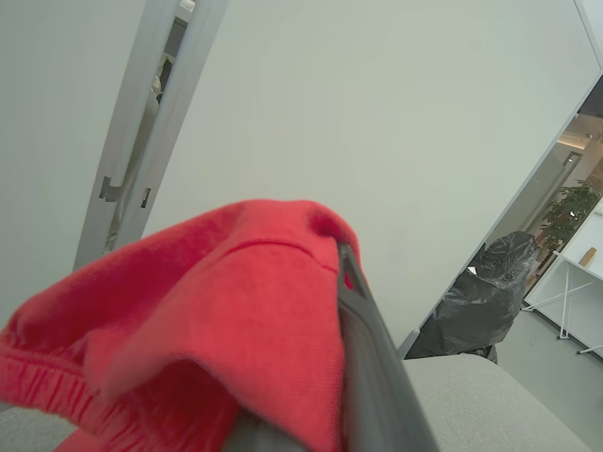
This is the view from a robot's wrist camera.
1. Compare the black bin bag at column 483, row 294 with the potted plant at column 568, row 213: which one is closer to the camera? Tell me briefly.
the black bin bag
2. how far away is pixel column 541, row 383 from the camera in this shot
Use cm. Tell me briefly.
Maybe 186.1 cm.
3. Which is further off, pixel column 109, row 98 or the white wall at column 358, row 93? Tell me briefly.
Farther: the white wall at column 358, row 93
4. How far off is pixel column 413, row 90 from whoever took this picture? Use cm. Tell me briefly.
Pixel column 413, row 90 sits about 58.3 cm away.
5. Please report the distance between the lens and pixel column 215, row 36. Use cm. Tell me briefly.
Around 42.1 cm.
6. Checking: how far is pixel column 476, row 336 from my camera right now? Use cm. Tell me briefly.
Depth: 104.7 cm.
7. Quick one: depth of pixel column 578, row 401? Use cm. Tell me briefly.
Depth: 181.6 cm.
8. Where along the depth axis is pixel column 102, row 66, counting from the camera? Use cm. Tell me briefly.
The depth is 39.1 cm.
